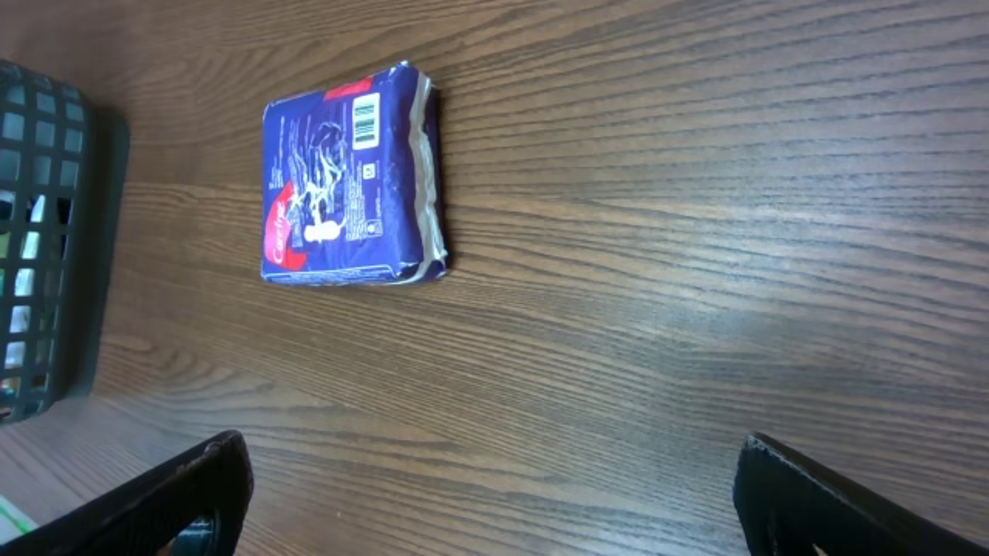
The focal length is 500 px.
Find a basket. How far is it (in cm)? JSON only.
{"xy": [64, 138], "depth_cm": 47.7}
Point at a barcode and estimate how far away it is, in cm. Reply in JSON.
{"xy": [365, 102], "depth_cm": 29.9}
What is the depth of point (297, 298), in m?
0.41
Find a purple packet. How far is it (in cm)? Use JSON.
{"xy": [348, 136], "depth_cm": 30.4}
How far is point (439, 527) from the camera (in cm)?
33.3
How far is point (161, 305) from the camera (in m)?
0.50
